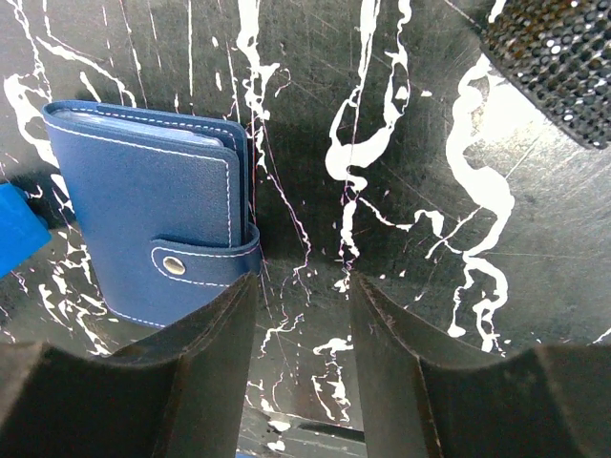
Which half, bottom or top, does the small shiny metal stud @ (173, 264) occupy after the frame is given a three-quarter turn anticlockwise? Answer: top
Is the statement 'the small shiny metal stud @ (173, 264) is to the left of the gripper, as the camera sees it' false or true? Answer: true
